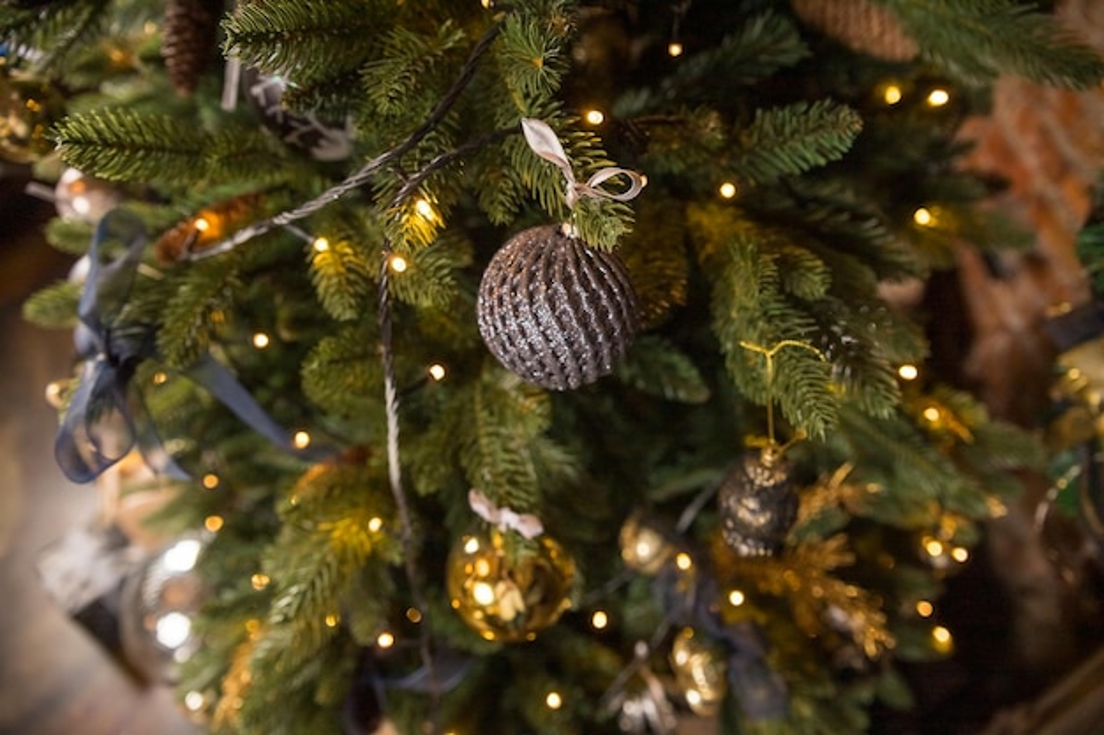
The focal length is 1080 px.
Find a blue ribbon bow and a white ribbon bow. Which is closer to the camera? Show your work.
Blue ribbon bow: pixel (119, 362), depth ≈ 65.5 cm
White ribbon bow: pixel (561, 163), depth ≈ 46.7 cm
Depths: 46.7 < 65.5
Answer: white ribbon bow
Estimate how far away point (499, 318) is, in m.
0.52
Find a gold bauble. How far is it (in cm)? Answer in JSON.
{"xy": [508, 586], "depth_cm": 64.2}
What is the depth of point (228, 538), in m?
0.87
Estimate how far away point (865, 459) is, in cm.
78.6
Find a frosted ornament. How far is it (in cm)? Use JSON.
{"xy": [558, 289], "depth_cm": 50.6}
